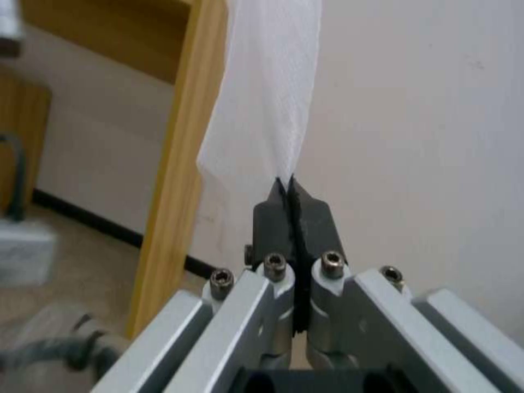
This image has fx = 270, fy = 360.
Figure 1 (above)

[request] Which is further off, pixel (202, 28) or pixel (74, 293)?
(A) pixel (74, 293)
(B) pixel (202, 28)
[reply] (A) pixel (74, 293)
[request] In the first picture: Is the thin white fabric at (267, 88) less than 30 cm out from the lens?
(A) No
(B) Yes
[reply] (B) Yes
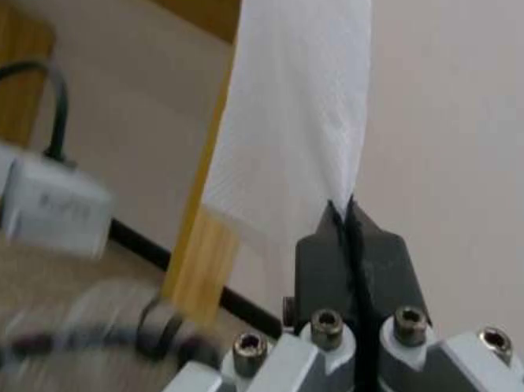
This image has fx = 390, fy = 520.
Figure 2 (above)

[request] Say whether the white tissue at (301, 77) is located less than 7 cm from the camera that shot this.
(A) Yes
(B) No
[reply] (B) No
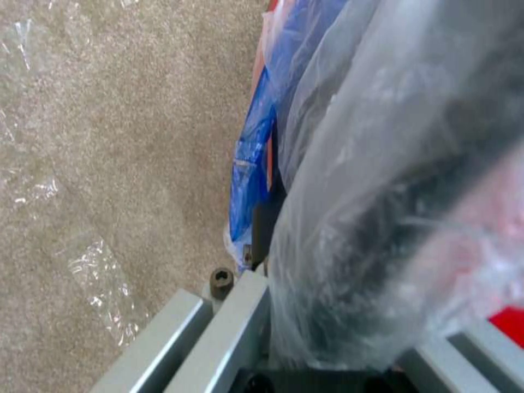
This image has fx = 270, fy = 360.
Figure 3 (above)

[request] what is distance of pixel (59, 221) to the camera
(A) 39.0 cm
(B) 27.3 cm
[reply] (B) 27.3 cm
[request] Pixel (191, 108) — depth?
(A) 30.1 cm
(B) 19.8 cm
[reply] (A) 30.1 cm
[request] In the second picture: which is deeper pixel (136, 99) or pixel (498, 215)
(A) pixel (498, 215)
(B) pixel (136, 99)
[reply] (B) pixel (136, 99)
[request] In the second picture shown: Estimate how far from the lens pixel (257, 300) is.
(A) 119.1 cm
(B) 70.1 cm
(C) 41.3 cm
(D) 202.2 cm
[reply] (A) 119.1 cm
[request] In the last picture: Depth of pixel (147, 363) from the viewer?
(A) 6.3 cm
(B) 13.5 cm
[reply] (A) 6.3 cm
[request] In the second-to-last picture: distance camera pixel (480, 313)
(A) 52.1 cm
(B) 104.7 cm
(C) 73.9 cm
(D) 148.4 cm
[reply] (B) 104.7 cm
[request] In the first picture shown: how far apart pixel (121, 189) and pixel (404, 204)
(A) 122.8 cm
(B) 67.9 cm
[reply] (A) 122.8 cm
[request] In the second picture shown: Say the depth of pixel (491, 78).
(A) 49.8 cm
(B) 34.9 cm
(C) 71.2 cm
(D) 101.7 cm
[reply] (D) 101.7 cm
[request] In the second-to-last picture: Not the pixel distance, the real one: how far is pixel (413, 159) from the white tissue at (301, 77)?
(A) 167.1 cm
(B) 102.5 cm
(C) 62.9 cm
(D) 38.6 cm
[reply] (B) 102.5 cm
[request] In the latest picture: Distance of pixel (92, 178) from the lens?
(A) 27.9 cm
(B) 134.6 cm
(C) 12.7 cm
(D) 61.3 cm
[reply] (A) 27.9 cm
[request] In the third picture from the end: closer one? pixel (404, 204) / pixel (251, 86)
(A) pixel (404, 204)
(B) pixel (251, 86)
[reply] (B) pixel (251, 86)
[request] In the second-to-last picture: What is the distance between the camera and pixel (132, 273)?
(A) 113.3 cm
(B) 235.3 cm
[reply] (A) 113.3 cm
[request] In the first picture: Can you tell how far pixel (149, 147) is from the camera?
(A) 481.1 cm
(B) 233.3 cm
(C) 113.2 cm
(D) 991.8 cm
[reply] (C) 113.2 cm
